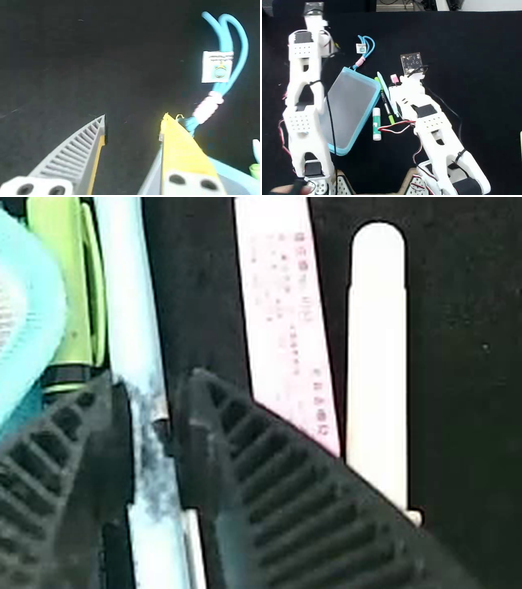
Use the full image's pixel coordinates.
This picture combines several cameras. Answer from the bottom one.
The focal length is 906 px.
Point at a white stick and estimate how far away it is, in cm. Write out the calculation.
Location: (377, 337)
Endpoints: (349, 368), (406, 368)
Apparent size = 406 − 349 = 57 px
Actual size ≈ 1.2 cm
Depth = focal length × actual size ÷ apparent size = 906 × 1.2 ÷ 57 = 19.1 cm
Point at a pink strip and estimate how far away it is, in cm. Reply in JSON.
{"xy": [282, 328], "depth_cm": 19.7}
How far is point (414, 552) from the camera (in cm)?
9.9
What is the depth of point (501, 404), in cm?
19.2
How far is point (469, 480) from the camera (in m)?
0.188
